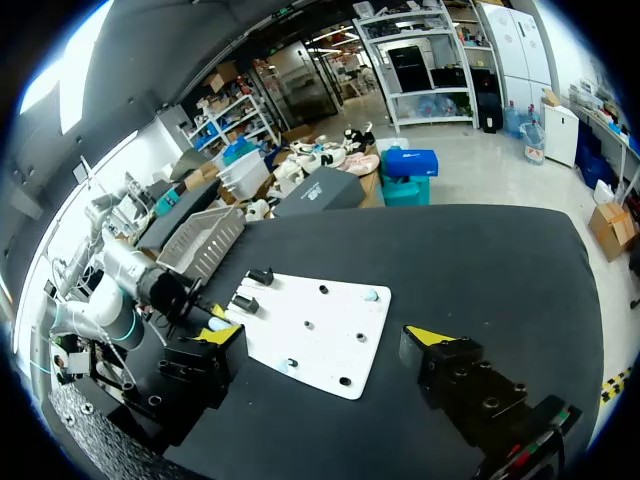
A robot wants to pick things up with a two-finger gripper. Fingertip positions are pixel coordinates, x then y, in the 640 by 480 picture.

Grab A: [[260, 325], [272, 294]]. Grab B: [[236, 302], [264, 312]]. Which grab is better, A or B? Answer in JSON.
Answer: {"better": "B", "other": "slips"}

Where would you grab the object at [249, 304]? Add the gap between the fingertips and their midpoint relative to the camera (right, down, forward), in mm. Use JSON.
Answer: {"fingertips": [[245, 323], [257, 292]], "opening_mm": 63, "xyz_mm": [-129, 101, 350]}

